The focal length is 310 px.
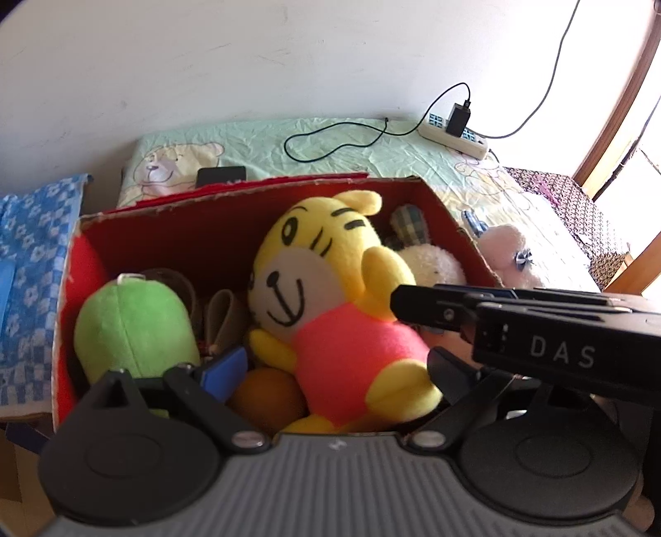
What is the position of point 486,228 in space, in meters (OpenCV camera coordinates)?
(0.216, -0.068, 0.417)

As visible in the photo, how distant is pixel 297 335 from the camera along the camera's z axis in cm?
18.7

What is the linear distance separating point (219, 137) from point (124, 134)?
0.663ft

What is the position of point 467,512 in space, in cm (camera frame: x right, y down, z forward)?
(2.1, 4.0, 3.7)

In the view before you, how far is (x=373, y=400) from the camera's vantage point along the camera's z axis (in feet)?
0.445

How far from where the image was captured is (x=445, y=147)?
23.87 inches

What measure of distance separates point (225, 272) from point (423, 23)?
610 millimetres

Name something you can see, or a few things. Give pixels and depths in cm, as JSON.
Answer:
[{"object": "red cardboard box", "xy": [231, 231], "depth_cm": 22.9}, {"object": "yellow tiger plush", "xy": [331, 298], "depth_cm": 18.1}, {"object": "orange ball", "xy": [265, 397], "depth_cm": 19.0}, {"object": "green plush", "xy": [132, 326], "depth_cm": 12.5}]

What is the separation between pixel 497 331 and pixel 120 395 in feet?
0.377

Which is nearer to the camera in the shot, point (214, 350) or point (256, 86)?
point (214, 350)

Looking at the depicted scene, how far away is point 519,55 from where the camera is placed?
1.815 ft

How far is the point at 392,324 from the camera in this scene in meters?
0.173

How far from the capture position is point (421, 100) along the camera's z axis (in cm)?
62.0

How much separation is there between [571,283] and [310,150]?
510 mm

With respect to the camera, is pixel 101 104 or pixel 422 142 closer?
pixel 101 104

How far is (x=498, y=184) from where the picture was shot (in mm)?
557

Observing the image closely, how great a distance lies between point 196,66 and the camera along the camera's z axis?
1.306 ft

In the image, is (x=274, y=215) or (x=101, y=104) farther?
(x=101, y=104)
